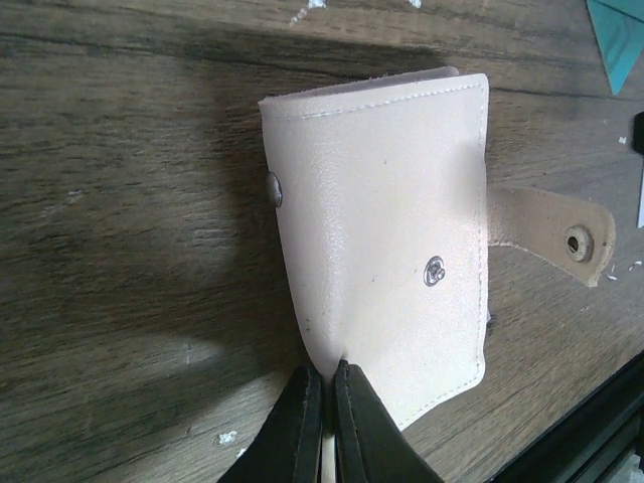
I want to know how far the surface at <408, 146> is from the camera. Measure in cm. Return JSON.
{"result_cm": 8.9}
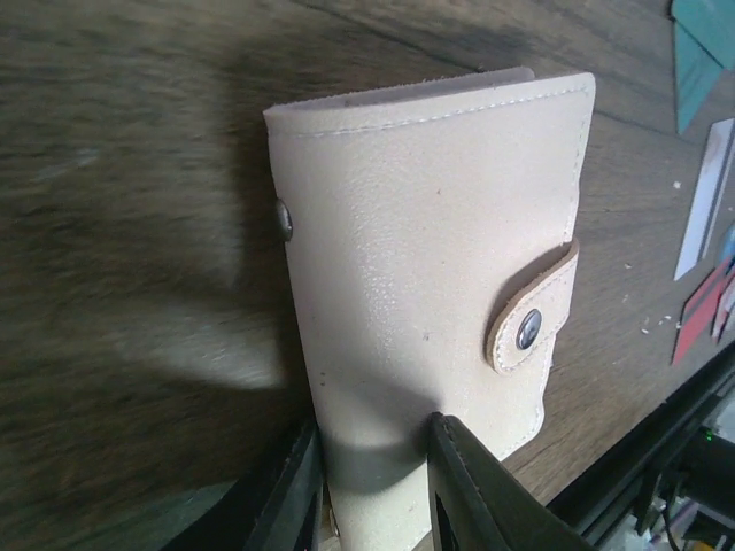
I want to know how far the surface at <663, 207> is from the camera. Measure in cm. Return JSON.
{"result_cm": 20.8}
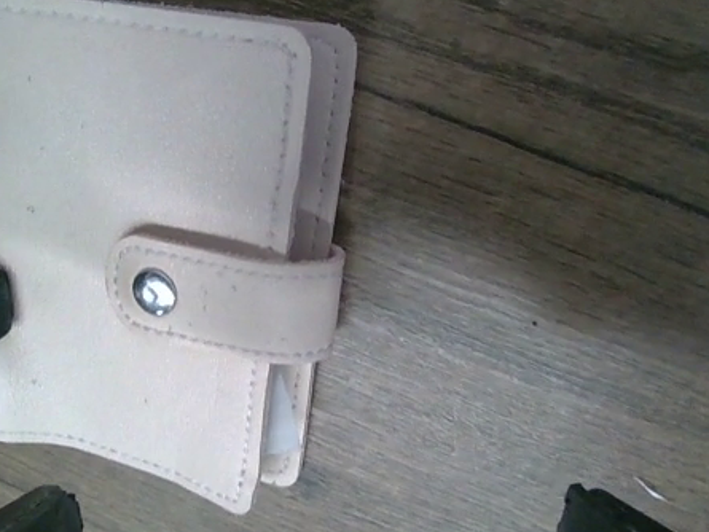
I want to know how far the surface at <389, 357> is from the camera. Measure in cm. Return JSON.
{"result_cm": 13.7}
